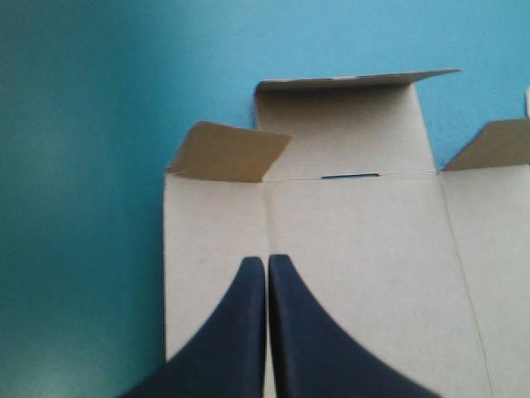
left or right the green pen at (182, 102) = Green pen not visible
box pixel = (364, 240)
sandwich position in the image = Not in this picture
